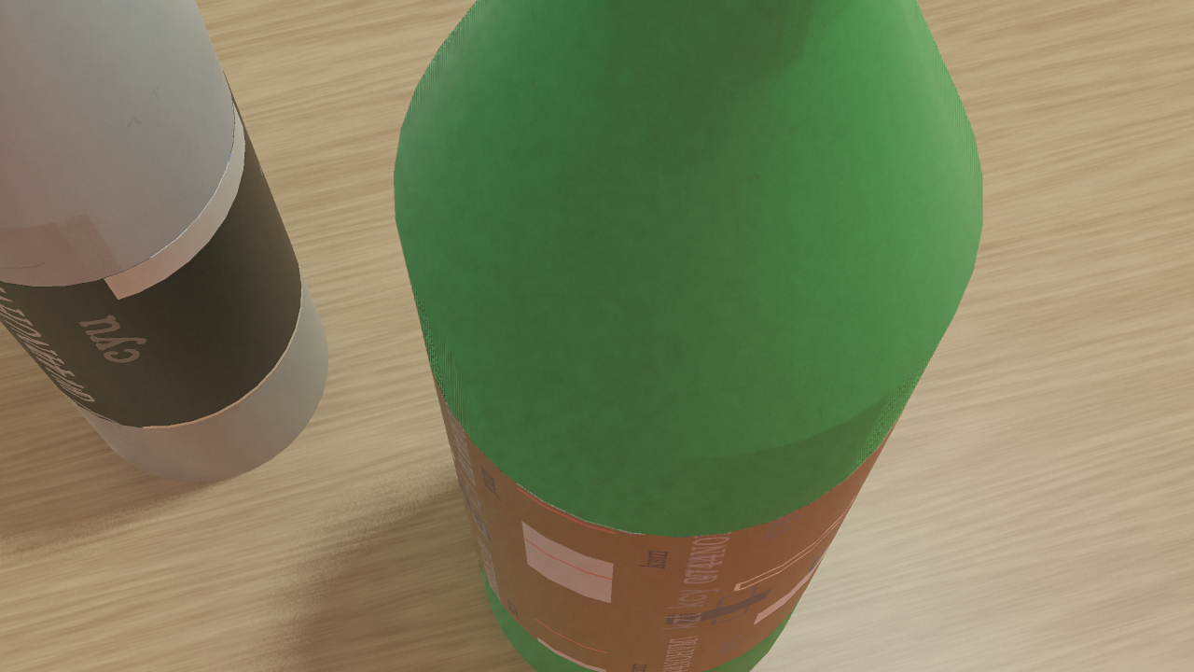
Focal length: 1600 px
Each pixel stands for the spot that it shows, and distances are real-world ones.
The straight-line distance between pixel (591,432) and pixel (285,611) is 201 mm.
The distance between the camera and pixel (591,432) comes out to 192 mm.
Relative to the camera, pixel (285,611) is deeper than pixel (23,240) by 112 mm.
The picture puts pixel (868,497) at a depth of 384 mm.
Looking at pixel (740,664) and pixel (590,510), the one further back is pixel (740,664).
From the lens, pixel (259,303) is about 327 mm away.
The distance of pixel (23,240) from pixel (259,303) is about 71 mm.
